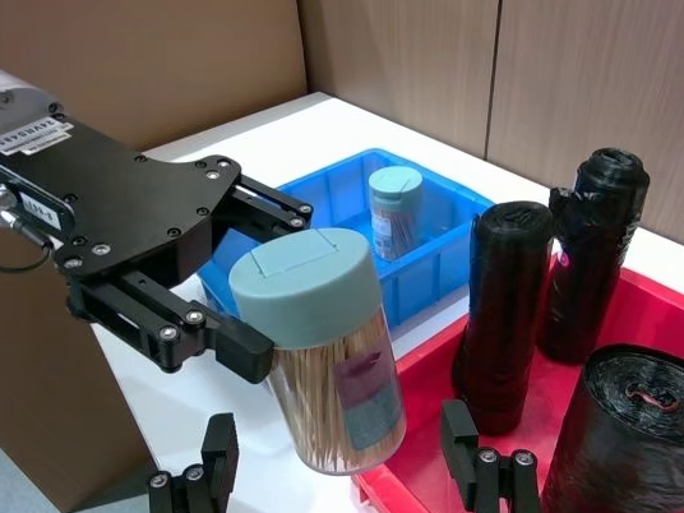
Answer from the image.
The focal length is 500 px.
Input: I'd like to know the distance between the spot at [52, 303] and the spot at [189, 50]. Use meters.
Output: 0.435 metres.
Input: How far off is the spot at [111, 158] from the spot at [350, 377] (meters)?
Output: 0.133 metres.
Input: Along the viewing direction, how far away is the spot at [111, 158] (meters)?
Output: 0.206 metres.
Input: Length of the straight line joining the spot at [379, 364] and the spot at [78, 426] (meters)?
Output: 0.900 metres.
